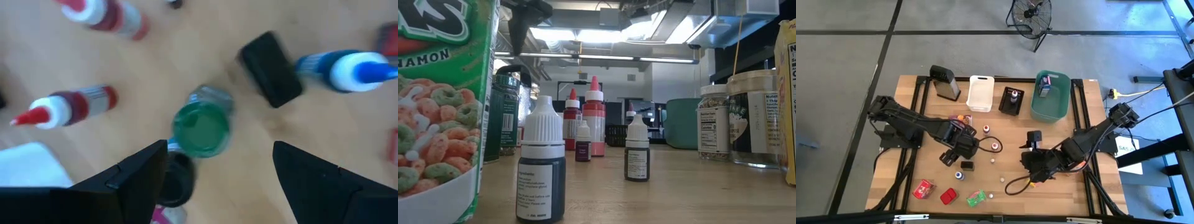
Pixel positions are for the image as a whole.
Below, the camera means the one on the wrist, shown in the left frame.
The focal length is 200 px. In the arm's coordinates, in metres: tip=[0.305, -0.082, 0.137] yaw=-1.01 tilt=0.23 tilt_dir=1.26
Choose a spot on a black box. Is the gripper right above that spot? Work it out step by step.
Black box: pixel (270, 69)
Where the gripper would land: (222, 131)
Gap right in the image ≈ 0.036 m
Gap up in the image ≈ 0.045 m
Image right, in the arm's axes = (cos(yaw), sin(yaw)) = (cos(-1.01), sin(-1.01)) = (0.532, -0.847)
Image up, in the arm's axes = (-sin(yaw), cos(yaw)) = (0.847, 0.532)
Move = gap right × image right + gap up × image up = 0.036 × (0.532, -0.847) + 0.045 × (0.847, 0.532) = (0.057, -0.007) m
Target = tip + move = (0.305, -0.082) + (0.057, -0.007) = (0.362, -0.089) m
Length of the move = √(0.057² + (-0.007)²) = 0.057 m
Lined up (within 0.02 m)? 0.057 ≥ 0.02, so no
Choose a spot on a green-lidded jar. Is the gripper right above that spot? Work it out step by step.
Green-lidded jar: pixel (202, 127)
Where the gripper would land: (222, 131)
Gap right in the image ≈ -0.015 m
Gap up in the image ≈ 0.002 m
Image right, in the arm's axes = (cos(yaw), sin(yaw)) = (cos(-1.01), sin(-1.01)) = (0.532, -0.847)
Image up, in the arm's axes = (-sin(yaw), cos(yaw)) = (0.847, 0.532)
Move = gap right × image right + gap up × image up = -0.015 × (0.532, -0.847) + 0.002 × (0.847, 0.532) = (-0.006, 0.014) m
Target = tip + move = (0.305, -0.082) + (-0.006, 0.014) = (0.299, -0.068) m
Length of the move = √((-0.006)² + 0.014²) = 0.015 m
Lined up (within 0.02 m)? 0.015 < 0.02, so yes
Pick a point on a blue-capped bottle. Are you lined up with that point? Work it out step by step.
Blue-capped bottle: pixel (348, 69)
Where the gripper would land: (222, 131)
Gap right in the image ≈ 0.088 m
Gap up in the image ≈ 0.044 m
Image right, in the arm's axes = (cos(yaw), sin(yaw)) = (cos(-1.01), sin(-1.01)) = (0.532, -0.847)
Image up, in the arm's axes = (-sin(yaw), cos(yaw)) = (0.847, 0.532)
Move = gap right × image right + gap up × image up = 0.088 × (0.532, -0.847) + 0.044 × (0.847, 0.532) = (0.084, -0.051) m
Target = tip + move = (0.305, -0.082) + (0.084, -0.051) = (0.389, -0.133) m
Length of the move = √(0.084² + (-0.051)²) = 0.098 m
Lined up (within 0.02 m)? 0.098 ≥ 0.02, so no
